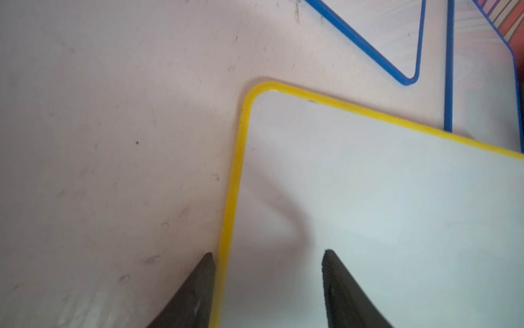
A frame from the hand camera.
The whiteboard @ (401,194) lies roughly 137 millimeters from the fingertips.
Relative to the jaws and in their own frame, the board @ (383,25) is 121 millimeters right, 119 millimeters up and 161 millimeters forward.
